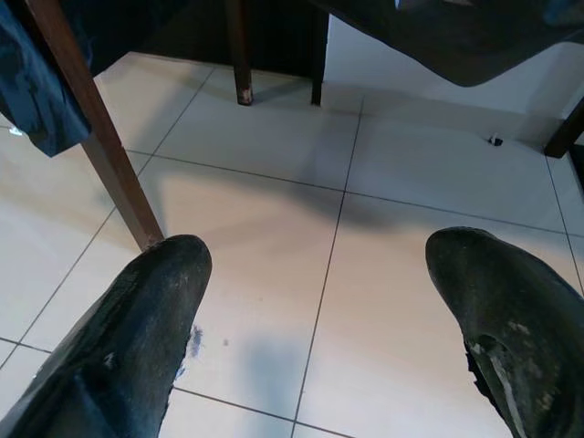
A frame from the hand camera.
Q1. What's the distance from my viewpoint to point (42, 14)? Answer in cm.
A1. Maybe 40.2 cm.

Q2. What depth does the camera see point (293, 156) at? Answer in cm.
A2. Around 97.3 cm.

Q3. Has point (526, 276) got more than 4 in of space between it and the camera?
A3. no

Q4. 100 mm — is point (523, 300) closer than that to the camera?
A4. yes

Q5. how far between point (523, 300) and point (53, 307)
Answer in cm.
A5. I get 83.7 cm.

